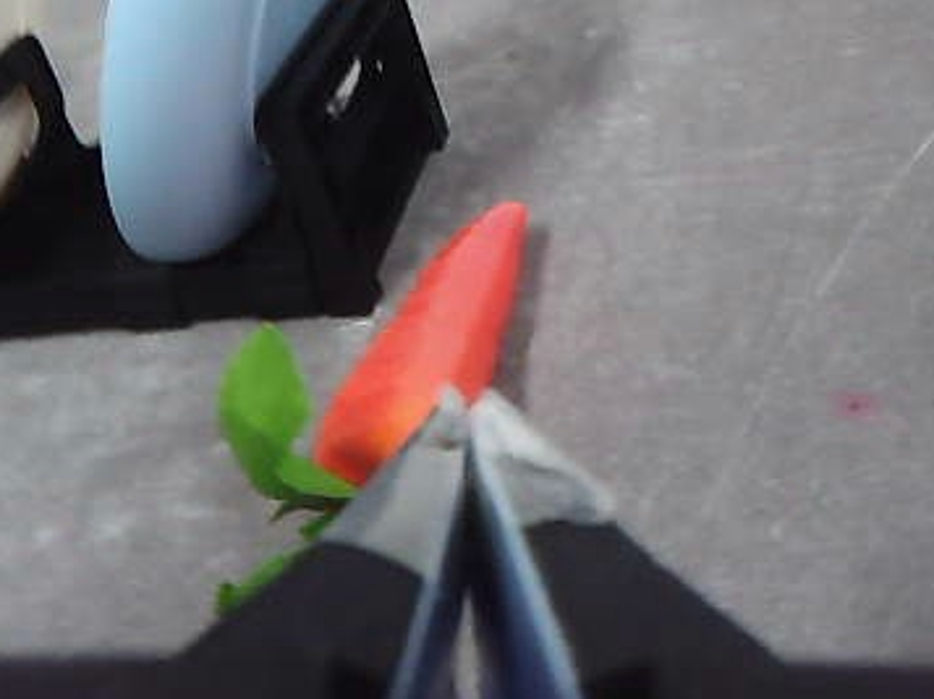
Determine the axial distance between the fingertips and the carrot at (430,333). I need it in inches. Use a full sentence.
Counting only the direction the gripper points, the carrot at (430,333) is ahead of the jaw tips by 6.6 inches.
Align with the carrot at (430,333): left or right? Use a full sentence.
Measured against the claw, the carrot at (430,333) lies left.
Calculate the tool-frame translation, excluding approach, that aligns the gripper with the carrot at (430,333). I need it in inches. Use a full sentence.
The in-plane displacement from the gripper axis to the carrot at (430,333) amounts to 0.4 inches to the left and 3.0 inches down.
